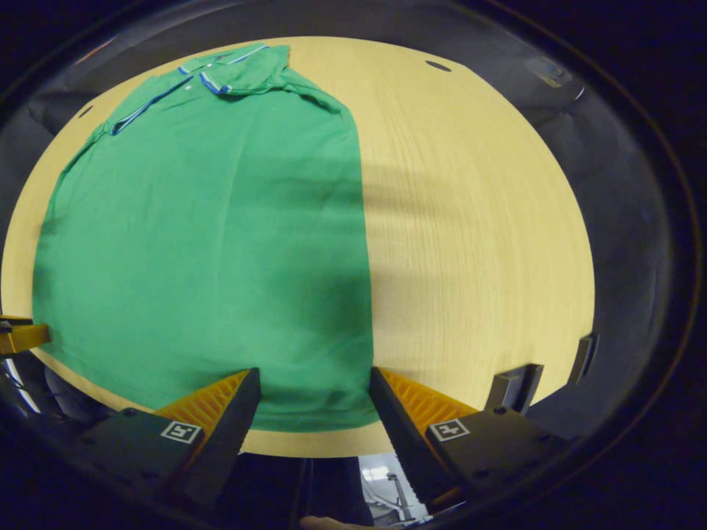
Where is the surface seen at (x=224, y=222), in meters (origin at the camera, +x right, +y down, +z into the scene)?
(-0.084, -0.033, 0.137)

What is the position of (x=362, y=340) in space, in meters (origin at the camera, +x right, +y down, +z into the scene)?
(0.007, 0.052, 0.138)

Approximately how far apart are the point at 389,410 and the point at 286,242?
126mm

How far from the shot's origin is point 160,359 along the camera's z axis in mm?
110

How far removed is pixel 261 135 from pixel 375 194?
10.8 cm

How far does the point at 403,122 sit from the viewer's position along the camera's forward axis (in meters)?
0.18

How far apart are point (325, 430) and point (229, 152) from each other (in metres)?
0.25

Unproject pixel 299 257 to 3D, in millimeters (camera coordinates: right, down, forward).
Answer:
(-33, -5, 141)

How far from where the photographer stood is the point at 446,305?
5.93 inches

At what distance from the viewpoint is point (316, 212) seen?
0.15 metres

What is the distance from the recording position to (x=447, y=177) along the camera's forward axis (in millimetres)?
174

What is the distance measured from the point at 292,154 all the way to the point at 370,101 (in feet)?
0.40

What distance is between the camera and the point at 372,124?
0.18m

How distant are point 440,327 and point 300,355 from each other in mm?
94

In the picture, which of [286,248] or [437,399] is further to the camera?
[286,248]

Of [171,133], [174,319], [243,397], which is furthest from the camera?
[171,133]

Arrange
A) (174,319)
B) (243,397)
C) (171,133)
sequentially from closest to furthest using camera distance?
(243,397) < (174,319) < (171,133)

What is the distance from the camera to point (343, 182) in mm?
156

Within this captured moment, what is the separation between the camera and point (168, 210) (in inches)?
5.10

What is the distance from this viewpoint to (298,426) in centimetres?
12.2

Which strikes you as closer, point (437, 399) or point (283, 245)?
point (437, 399)

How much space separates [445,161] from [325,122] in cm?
11.0
